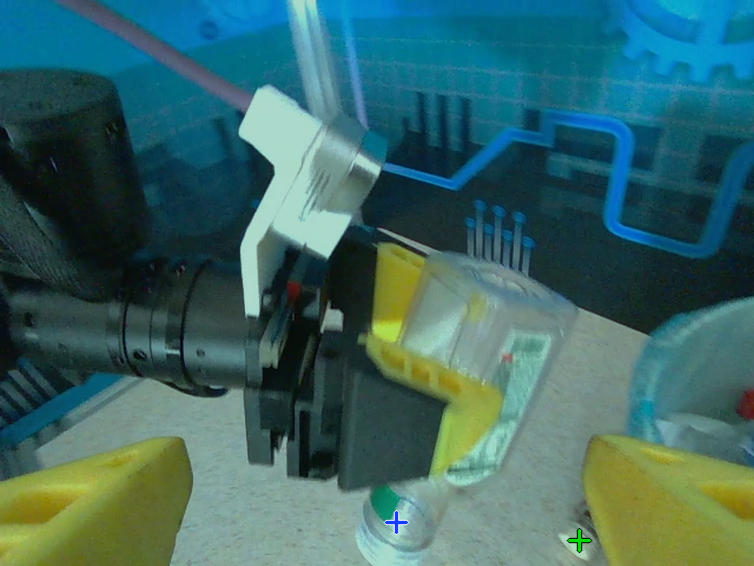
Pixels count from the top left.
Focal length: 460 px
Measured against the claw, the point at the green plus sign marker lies right.
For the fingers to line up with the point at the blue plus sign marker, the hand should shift 0.6 centimeters to the right.
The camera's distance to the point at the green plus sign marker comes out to 43.8 centimeters.
